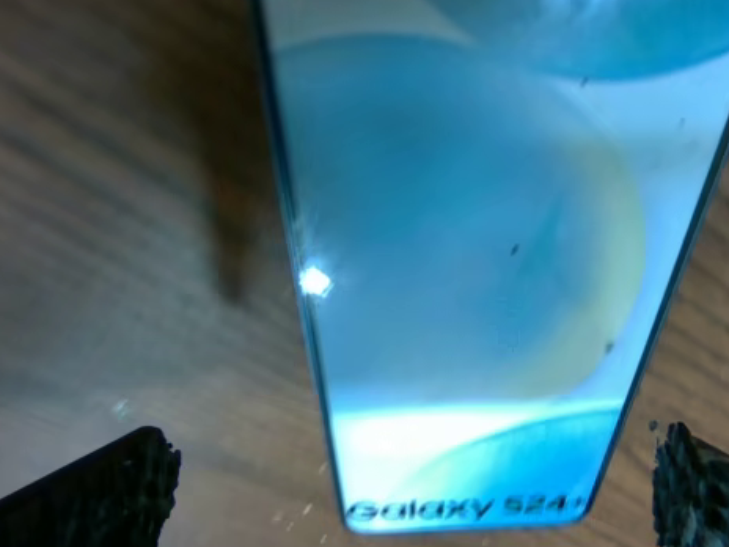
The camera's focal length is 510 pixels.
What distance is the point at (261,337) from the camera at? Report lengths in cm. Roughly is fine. around 12 cm
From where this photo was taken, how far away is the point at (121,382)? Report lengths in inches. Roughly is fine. around 5 in
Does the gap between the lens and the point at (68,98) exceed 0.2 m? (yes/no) no
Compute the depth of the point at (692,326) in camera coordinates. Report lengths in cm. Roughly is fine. around 12 cm
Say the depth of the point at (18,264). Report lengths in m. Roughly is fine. around 0.11 m
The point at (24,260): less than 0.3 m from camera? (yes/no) yes
